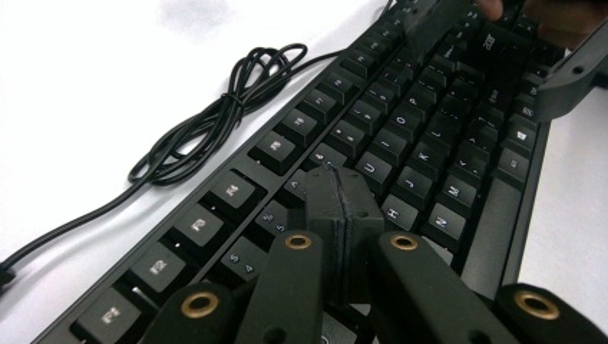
From this vantage point, how far off is the spot at (x=235, y=146)? Use a full sentence.
Answer:
From the viewpoint of this photo, the spot at (x=235, y=146) is 165 mm away.
How far do you reckon the spot at (x=56, y=321) is from the spot at (x=20, y=89)? Use a full sentence.
Answer:
The real-world distance between the spot at (x=56, y=321) and the spot at (x=20, y=89) is approximately 144 mm.
Could you estimate how far the spot at (x=56, y=321) is from the camera? Use a full sentence.
Answer:
From the look of it, the spot at (x=56, y=321) is 95 mm from the camera.
what depth is the spot at (x=152, y=60) at
Use a full sentence.
Answer:
The estimated depth of the spot at (x=152, y=60) from the camera is 197 mm.
